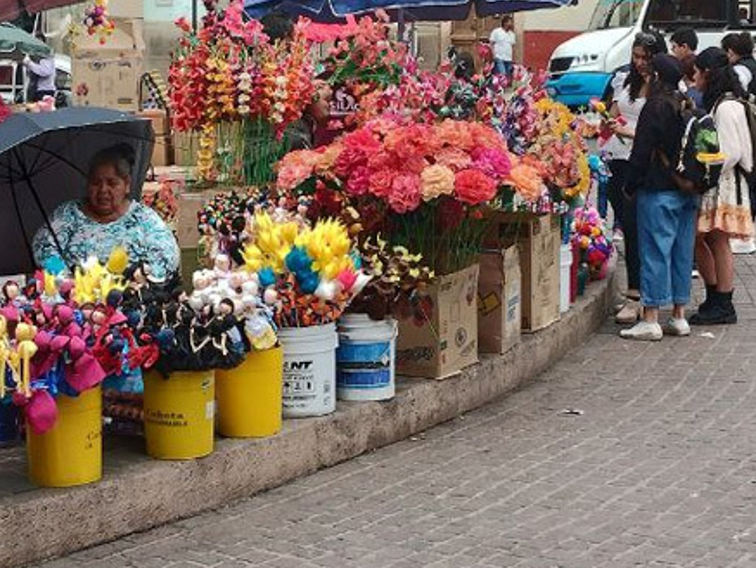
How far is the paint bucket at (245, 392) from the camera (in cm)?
644.5
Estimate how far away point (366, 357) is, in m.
7.062
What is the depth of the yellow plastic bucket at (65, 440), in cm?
573.0
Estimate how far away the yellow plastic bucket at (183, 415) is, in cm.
610.2
